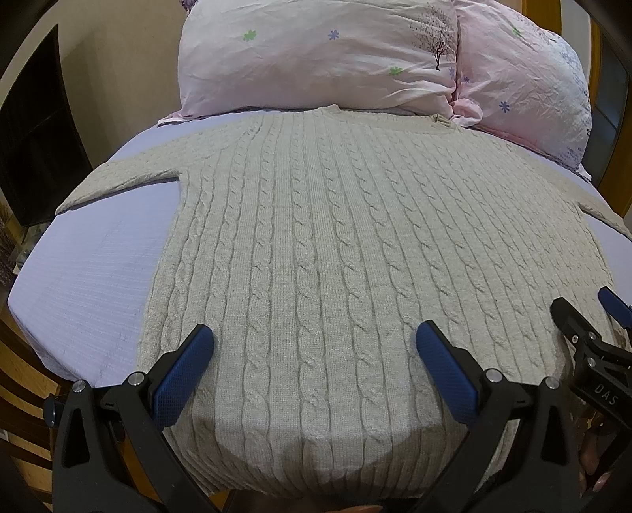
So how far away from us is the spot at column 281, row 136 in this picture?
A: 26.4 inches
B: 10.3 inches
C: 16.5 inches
B
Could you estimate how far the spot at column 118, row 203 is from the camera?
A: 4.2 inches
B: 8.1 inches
B
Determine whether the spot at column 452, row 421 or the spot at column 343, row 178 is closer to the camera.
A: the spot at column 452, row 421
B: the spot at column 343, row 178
A
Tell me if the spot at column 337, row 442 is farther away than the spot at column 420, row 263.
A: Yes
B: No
B
